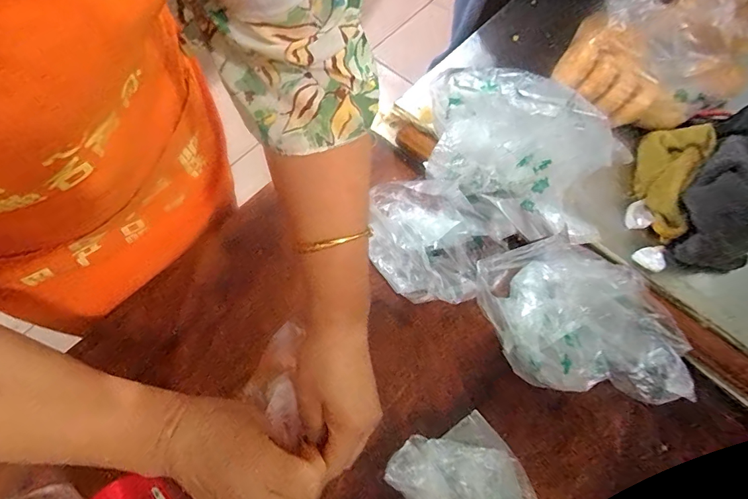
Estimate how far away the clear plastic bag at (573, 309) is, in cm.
45.1
